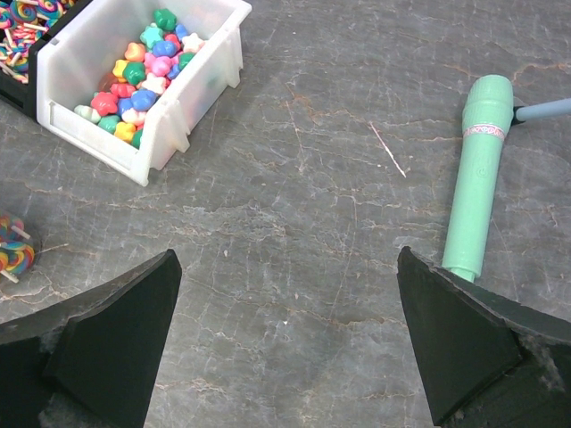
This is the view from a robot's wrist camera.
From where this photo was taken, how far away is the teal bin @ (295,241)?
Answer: teal bin not found
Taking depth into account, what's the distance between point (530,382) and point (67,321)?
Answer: about 90 millimetres
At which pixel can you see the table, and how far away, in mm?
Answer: (317,214), 359 millimetres
